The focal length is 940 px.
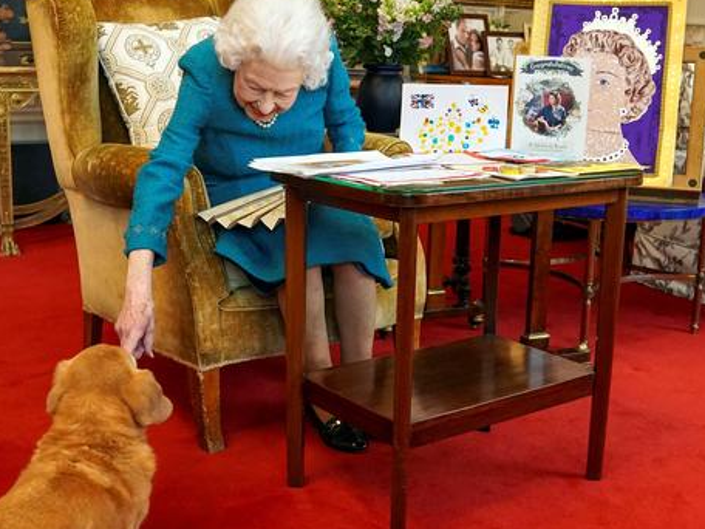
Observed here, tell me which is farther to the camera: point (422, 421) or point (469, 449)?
point (469, 449)

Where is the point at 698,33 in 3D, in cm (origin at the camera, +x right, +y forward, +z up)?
(256, 716, 172)

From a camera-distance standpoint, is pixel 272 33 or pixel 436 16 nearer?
pixel 272 33

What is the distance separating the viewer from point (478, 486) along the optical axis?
2.08 metres

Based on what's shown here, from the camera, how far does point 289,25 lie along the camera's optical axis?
1.94 meters

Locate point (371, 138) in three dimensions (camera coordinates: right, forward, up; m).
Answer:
(0.05, 2.63, 0.35)

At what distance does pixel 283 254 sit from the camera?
214 centimetres

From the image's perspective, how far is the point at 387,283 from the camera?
2.19 m

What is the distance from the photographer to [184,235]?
2.09 meters

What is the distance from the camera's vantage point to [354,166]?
1.79 m

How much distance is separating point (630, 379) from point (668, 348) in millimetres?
382

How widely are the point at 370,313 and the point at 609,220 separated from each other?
572 mm

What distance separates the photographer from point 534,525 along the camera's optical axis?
6.28 ft

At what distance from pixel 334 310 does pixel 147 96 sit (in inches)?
34.2

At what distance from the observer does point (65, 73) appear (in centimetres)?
241

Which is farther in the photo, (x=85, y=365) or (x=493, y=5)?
(x=493, y=5)

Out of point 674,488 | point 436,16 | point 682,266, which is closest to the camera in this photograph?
point 674,488

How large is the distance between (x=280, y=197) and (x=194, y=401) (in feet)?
1.70

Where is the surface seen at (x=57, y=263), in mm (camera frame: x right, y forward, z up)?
(-1264, 3993, 3)

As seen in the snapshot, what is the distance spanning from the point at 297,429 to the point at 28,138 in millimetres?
3254

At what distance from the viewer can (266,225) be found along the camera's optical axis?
2.11m

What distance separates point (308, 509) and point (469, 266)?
5.46ft

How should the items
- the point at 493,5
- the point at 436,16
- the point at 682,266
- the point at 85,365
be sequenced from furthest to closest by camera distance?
the point at 493,5
the point at 682,266
the point at 436,16
the point at 85,365
